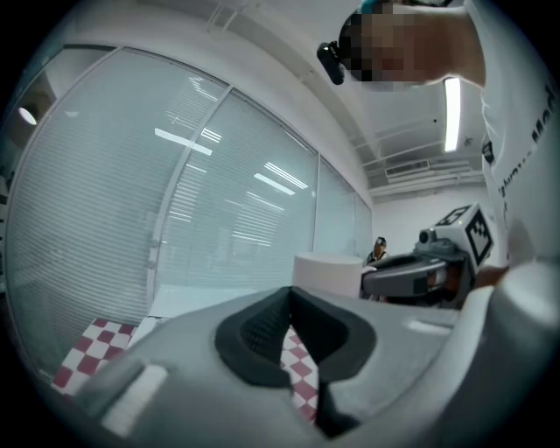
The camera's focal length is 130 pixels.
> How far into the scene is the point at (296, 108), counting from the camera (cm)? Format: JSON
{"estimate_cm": 137.3}
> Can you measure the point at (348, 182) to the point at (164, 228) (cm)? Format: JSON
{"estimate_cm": 245.5}
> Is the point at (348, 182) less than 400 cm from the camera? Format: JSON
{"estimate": true}
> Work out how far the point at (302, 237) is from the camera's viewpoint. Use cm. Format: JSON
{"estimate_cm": 122.0}
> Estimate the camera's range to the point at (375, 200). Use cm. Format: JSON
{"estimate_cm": 309.0}
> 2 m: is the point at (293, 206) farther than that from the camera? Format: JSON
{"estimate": false}
